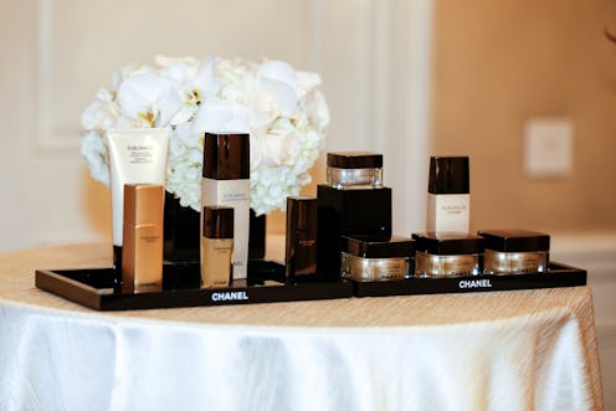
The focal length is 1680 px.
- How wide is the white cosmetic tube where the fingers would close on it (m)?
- about 0.06 m
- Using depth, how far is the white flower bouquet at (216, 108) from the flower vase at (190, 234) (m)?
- about 0.17 m
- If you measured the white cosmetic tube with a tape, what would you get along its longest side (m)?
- about 0.15 m
